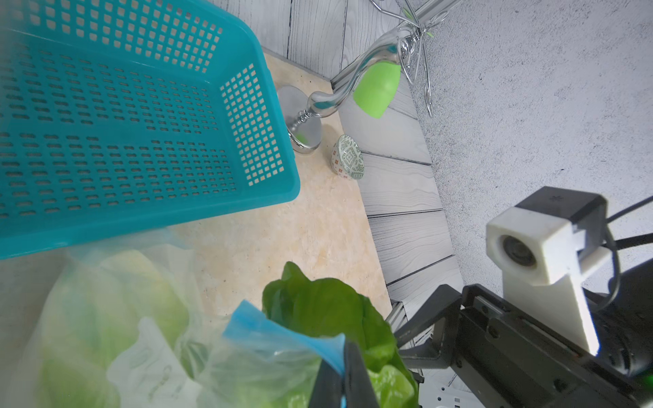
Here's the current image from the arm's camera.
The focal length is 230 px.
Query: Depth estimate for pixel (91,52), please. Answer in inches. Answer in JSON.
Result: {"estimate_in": 11}
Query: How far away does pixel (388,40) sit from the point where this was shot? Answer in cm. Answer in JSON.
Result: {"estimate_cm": 36}
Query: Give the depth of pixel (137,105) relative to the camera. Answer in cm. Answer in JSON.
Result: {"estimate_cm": 30}
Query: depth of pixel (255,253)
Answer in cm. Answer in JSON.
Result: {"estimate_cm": 39}
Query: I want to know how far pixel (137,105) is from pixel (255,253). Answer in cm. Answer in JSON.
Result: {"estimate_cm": 25}
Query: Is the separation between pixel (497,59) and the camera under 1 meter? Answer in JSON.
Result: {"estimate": true}
